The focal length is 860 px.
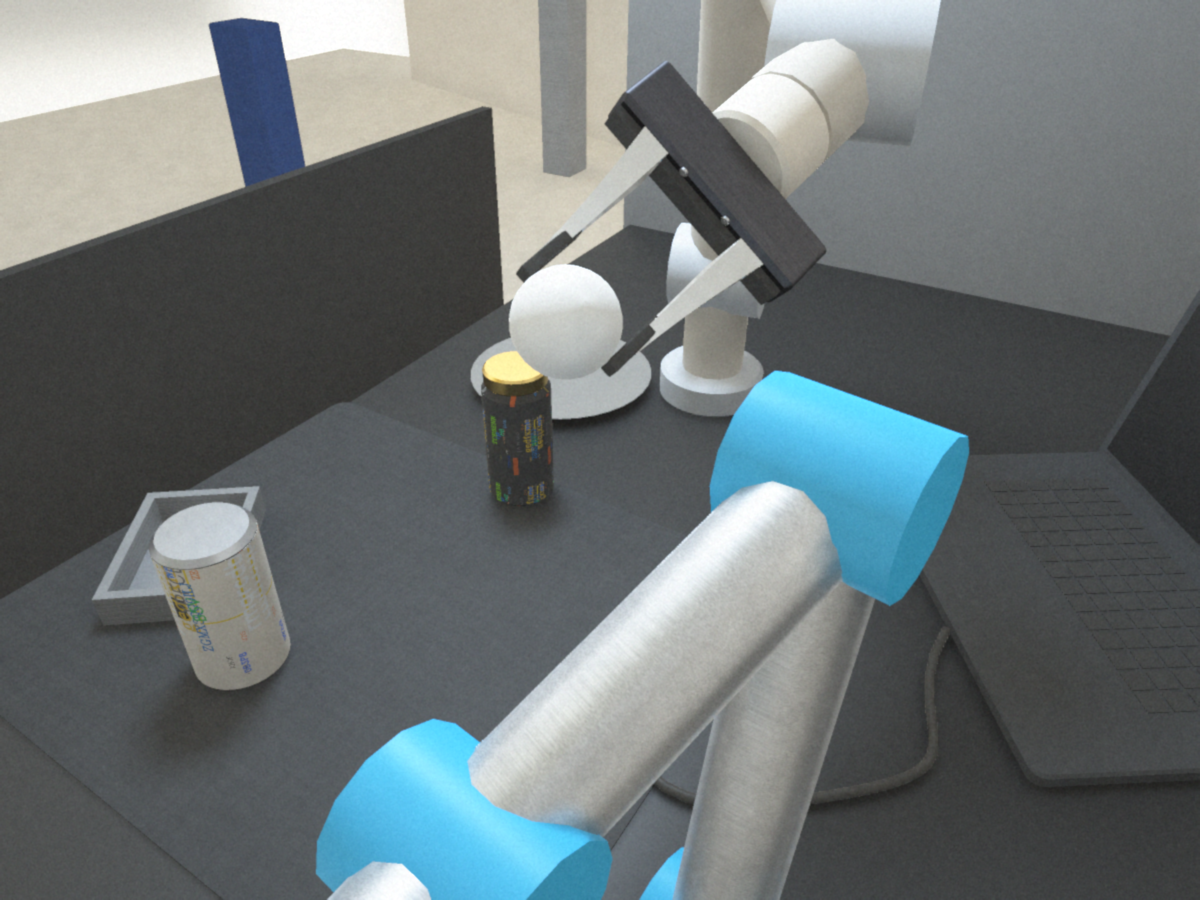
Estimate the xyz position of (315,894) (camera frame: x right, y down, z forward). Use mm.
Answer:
(-161, 252, 487)

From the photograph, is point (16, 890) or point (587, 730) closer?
point (587, 730)

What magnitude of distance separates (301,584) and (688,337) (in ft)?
1.482

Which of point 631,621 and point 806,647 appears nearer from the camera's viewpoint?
point 631,621

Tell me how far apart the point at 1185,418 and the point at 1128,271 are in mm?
401

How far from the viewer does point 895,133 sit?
517 millimetres

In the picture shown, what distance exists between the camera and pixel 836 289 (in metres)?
1.183

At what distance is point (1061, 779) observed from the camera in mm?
543

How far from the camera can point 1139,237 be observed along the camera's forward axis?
1.039 m

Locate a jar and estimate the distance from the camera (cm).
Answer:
[517, 430], 72.6 cm

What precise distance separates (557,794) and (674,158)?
0.344 metres

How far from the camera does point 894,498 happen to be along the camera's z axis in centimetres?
23.4

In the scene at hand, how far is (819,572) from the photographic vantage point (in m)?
0.244

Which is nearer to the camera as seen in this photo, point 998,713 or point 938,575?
point 998,713

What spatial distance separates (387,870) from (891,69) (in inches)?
18.75

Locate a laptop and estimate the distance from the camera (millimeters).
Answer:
[1088, 588], 681 millimeters

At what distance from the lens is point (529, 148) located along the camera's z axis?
4043 mm

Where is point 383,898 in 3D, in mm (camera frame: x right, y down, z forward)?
(-52, 107, 206)

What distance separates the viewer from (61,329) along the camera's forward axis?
0.911m
